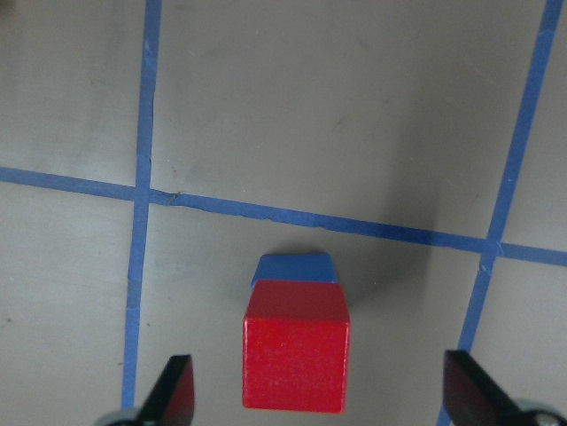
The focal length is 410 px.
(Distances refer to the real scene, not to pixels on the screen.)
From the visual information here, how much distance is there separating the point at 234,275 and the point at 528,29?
0.242 meters

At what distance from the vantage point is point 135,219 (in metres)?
0.283

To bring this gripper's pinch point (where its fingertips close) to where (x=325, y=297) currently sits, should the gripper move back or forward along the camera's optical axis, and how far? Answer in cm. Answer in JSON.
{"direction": "forward", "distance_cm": 5.4}

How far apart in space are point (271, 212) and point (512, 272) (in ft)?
0.553

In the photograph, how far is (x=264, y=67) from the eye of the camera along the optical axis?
25.9 centimetres

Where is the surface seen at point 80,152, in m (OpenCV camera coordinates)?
(-0.137, -0.041, 0.275)

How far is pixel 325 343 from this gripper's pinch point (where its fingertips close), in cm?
3.0

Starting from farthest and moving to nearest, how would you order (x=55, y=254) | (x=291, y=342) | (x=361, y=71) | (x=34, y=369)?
(x=34, y=369)
(x=55, y=254)
(x=361, y=71)
(x=291, y=342)

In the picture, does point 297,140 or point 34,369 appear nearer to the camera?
point 297,140

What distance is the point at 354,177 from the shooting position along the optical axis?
27.1 cm

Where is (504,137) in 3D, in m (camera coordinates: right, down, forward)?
(0.139, -0.048, 0.261)

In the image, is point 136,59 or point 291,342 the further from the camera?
point 136,59

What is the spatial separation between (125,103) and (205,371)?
19.8 cm

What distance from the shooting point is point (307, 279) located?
23.8 centimetres

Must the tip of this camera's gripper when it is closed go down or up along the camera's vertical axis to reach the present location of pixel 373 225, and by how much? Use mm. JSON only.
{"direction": "up", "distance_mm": 49}

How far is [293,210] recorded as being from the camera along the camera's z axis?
277 millimetres

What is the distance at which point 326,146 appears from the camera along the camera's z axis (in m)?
0.267

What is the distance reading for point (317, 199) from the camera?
0.901 feet

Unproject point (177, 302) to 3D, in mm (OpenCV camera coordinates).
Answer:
(-77, 64, 295)

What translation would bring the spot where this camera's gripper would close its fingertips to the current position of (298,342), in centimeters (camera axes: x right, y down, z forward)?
(-0.6, 0.2, 3.0)

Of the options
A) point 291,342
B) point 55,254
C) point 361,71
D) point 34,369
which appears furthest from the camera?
point 34,369

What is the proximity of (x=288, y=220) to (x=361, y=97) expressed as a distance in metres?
0.092

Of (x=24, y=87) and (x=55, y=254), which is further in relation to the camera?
(x=55, y=254)

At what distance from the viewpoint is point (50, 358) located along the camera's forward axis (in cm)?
31.0

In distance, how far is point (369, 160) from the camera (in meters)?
0.268

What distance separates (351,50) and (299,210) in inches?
4.17

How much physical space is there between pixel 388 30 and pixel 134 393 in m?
0.311
